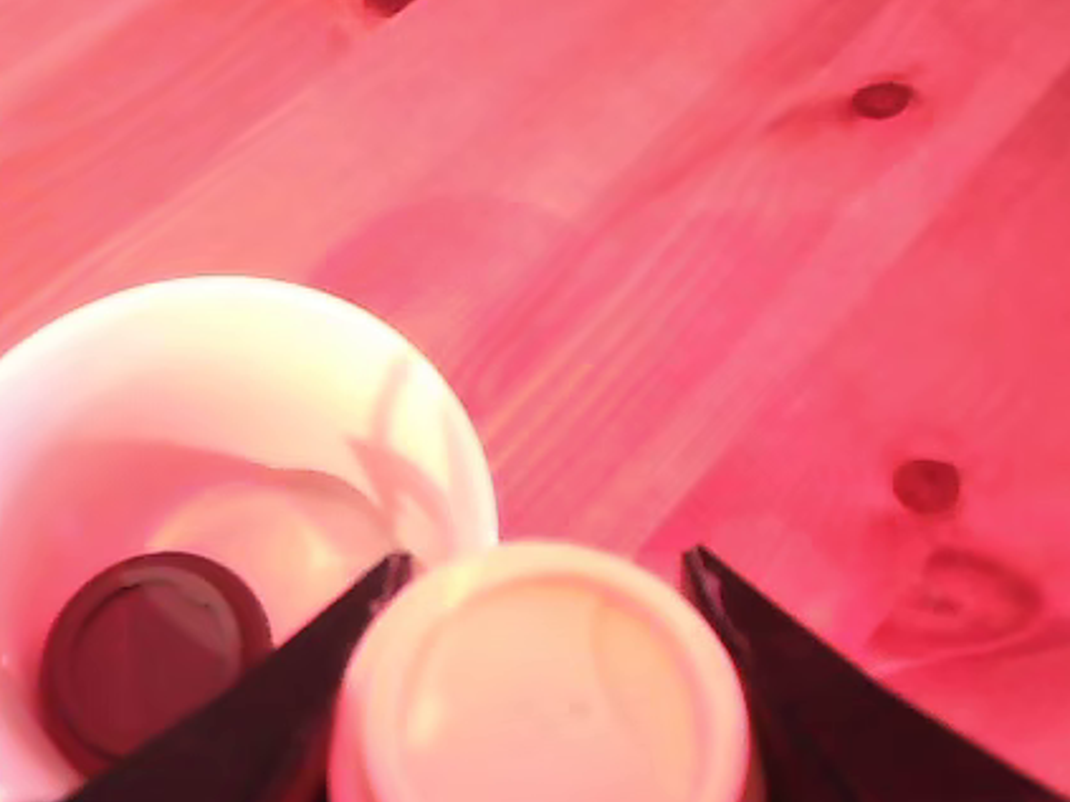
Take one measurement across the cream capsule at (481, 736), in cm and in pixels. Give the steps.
Actual size ≈ 3.1 cm
Edges: (335, 736), (752, 736)
Apparent size = 752 - 335 = 417 px
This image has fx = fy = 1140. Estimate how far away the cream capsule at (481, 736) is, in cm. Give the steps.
Distance from the camera = focal length · actual size / apparent size = 1140 · 3.1 / 417 = 8.5 cm
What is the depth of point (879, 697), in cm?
9.2
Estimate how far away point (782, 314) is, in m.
0.267
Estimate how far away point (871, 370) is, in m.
0.262
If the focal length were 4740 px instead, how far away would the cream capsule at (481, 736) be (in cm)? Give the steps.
Distance from the camera = focal length · actual size / apparent size = 4740 · 3.1 / 417 = 35.2 cm
